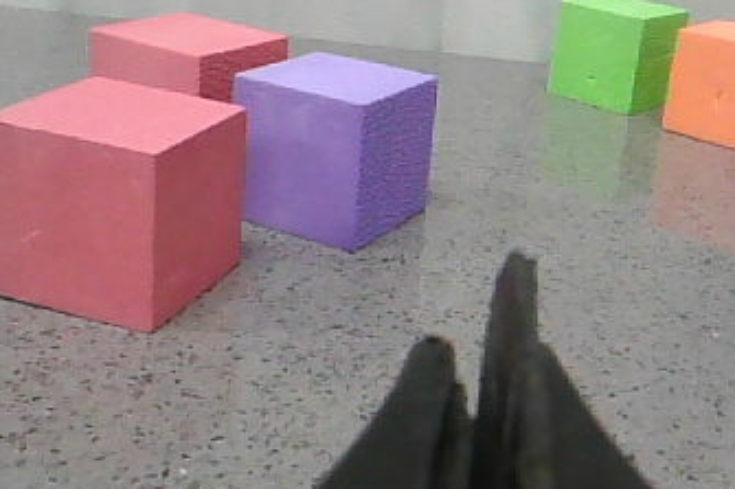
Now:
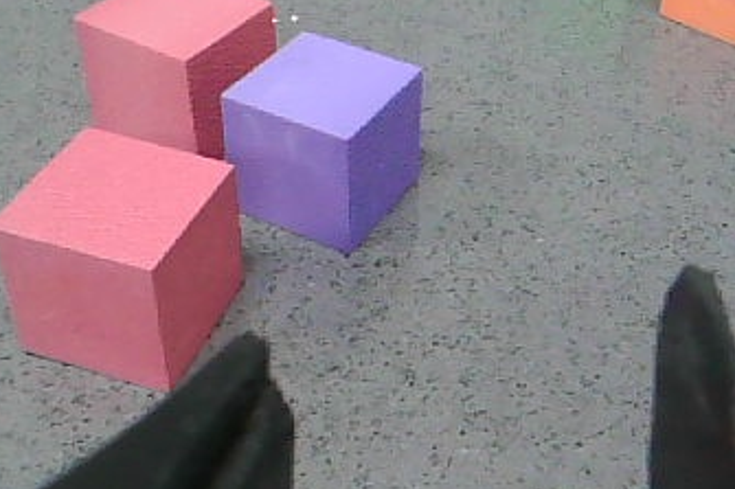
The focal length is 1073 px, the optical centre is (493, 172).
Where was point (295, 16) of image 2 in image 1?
hidden
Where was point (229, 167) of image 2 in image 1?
[240, 109]
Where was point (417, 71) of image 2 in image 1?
[433, 80]
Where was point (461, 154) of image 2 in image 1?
[470, 197]
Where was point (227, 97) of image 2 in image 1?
[240, 77]
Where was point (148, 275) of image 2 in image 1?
[150, 161]
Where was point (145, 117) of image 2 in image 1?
hidden
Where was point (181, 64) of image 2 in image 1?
[194, 61]
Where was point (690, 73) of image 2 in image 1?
[697, 163]
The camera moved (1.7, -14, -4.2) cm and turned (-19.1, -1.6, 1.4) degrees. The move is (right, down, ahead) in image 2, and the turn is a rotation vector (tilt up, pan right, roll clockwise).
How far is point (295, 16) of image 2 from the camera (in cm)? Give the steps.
Same point in image 1: hidden, so can't triangulate
Depth by eye ~ 59.6 cm
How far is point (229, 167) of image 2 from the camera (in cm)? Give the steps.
Same point in image 1: (240, 109)
Lens distortion: small
Corrected for the turn = (240, 109) rotated by (19.1, 1.6, -1.4) degrees = (247, -263)
Parallax in y = -263 - 167 = -430 px
Pixels from centre = -263 - 172 = -435 px
Depth = (focal length * move down - pixels from centre * move ahead) / parallax = (1073 * (-14) - (-435) * (-4.2)) / (-430) = (-15022 - 1827) / (-430) = -16849 / (-430) = 39.2 cm
